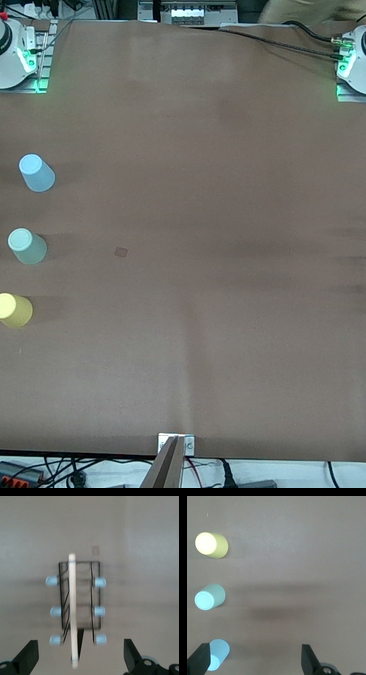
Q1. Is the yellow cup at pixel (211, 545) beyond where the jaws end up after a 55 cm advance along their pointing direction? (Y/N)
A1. N

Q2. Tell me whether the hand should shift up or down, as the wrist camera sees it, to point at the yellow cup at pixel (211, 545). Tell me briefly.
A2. Up from the camera's view.

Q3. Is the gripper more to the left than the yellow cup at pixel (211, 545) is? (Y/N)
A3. N

